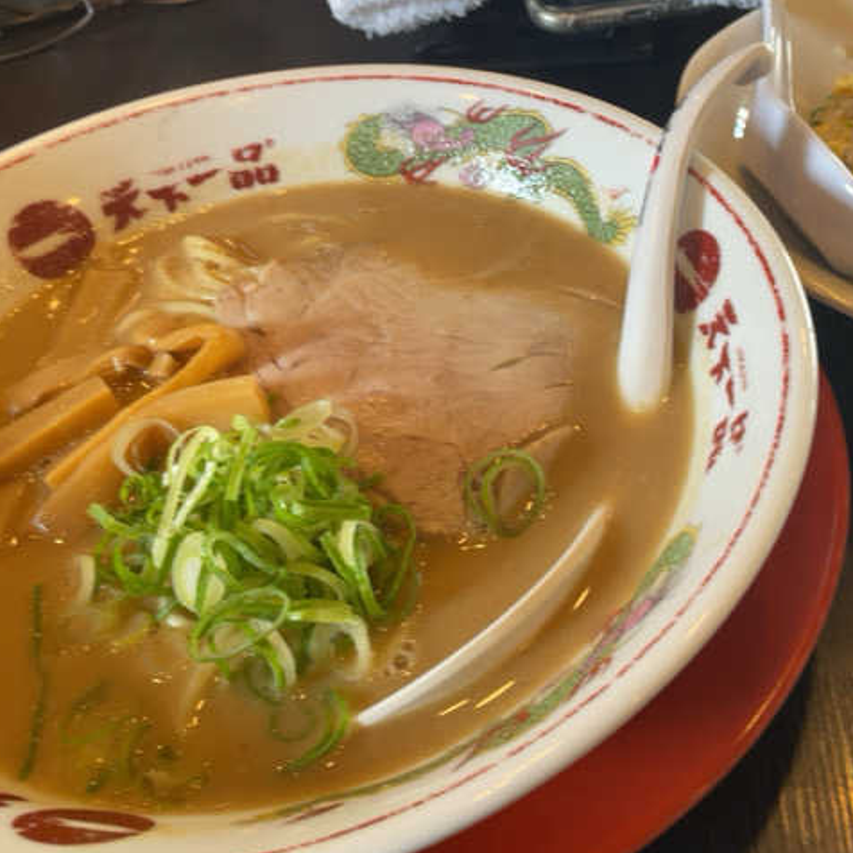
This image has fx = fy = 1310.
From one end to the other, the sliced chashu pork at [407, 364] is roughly 92 millimetres.
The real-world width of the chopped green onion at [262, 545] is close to 69 millimetres.
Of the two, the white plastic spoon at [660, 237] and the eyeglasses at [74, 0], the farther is the eyeglasses.
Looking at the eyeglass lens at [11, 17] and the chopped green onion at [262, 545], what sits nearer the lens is the chopped green onion.
